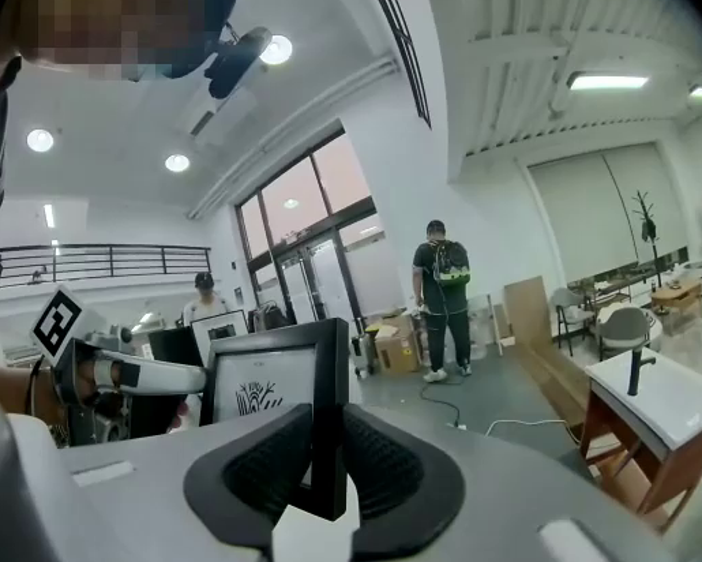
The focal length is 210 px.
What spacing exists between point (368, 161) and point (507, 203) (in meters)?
2.25

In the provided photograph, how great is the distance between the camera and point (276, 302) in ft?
14.95

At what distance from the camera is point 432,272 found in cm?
205.4

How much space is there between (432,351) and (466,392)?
1.817ft

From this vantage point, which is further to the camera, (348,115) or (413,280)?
(348,115)

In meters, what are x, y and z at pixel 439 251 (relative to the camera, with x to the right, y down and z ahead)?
(0.880, -0.298, 2.015)

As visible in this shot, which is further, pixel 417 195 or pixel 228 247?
pixel 228 247

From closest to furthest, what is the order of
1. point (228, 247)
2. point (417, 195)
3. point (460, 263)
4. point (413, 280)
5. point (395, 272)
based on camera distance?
point (460, 263) < point (413, 280) < point (417, 195) < point (395, 272) < point (228, 247)

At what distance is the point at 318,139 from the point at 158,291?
16.037ft

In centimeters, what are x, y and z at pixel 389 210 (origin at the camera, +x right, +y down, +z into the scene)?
(61.7, -112.0, 326.5)

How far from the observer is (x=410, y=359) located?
2.51m

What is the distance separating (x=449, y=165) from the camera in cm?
242.1

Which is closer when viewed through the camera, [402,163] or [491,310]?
[491,310]

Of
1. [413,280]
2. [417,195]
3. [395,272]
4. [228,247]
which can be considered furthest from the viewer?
[228,247]

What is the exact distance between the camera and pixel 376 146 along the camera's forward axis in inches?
129.51

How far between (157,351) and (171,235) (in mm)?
4864

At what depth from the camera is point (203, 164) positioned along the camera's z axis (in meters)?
4.00

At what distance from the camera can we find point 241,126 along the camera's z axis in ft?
12.00

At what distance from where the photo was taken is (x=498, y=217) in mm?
2658

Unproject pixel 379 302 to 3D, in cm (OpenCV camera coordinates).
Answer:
(51.5, 37.4, 368.7)

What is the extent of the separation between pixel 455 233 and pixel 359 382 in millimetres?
2500

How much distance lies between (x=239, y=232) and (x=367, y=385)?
482.7cm

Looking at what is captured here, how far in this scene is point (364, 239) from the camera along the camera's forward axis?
377.4 cm
